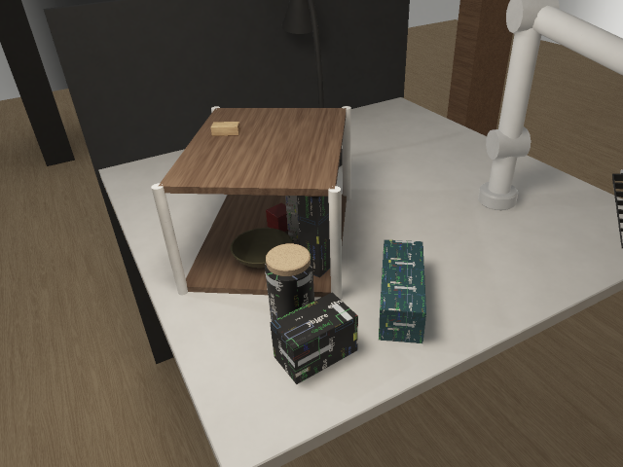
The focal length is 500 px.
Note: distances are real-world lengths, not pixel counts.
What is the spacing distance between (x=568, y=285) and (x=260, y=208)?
2.188 ft

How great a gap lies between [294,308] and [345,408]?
178mm

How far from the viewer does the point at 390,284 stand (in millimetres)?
850

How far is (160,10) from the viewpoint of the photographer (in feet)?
4.264

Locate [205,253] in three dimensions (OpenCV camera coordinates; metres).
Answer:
(-0.219, 0.041, 1.044)

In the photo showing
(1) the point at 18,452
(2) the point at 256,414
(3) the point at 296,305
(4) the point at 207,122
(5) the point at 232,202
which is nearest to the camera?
(2) the point at 256,414

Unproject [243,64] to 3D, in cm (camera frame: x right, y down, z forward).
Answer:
(-19.9, -49.6, 147.6)

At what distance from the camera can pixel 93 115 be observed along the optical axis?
53.01 inches

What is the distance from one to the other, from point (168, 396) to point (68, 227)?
1.378 metres

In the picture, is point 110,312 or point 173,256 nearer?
point 173,256

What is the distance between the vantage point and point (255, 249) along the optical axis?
104.1 cm

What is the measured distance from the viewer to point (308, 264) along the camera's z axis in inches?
31.63

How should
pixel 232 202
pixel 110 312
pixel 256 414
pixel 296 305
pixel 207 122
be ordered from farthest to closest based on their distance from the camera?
1. pixel 110 312
2. pixel 232 202
3. pixel 207 122
4. pixel 296 305
5. pixel 256 414

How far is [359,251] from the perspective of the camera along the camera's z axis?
104.9 centimetres

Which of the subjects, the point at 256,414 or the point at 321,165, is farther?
the point at 321,165

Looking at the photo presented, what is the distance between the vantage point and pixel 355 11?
1.563m

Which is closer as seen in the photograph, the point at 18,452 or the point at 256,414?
the point at 256,414

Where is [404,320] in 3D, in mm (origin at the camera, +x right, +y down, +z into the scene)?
(149, 140, 806)

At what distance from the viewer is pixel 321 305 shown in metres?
0.800

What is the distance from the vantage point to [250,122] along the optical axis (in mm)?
1056

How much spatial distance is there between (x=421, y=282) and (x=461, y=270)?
0.169 metres

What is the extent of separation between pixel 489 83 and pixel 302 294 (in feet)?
6.731

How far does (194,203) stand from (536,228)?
796 mm
